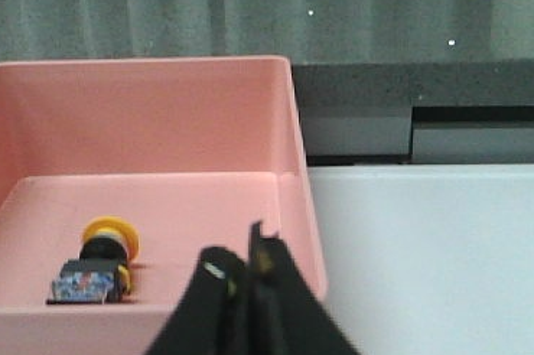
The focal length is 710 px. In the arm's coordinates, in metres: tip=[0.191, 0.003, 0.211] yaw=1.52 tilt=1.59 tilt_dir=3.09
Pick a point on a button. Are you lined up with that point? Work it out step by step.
Button: pixel (97, 263)
Where the gripper would land, going straight down: below the image
Offset right in the image: about -0.097 m
Offset up in the image: about 0.270 m
Image right, in the arm's axes = (cos(yaw), sin(yaw)) = (cos(1.52), sin(1.52)) = (0.051, 0.999)
Image up, in the arm's axes = (-sin(yaw), cos(yaw)) = (-0.999, 0.051)
Move = offset right * image right + offset up * image up = -0.097 * (0.051, 0.999) + 0.270 * (-0.999, 0.051) = (-0.275, -0.083) m
Target = tip + move = (0.191, 0.003) + (-0.275, -0.083) = (-0.084, -0.080) m
Length of the move = sqrt((-0.275)^2 + (-0.083)^2) = 0.287 m
Lined up (within 0.02 m)? 0.287 >= 0.02, so no
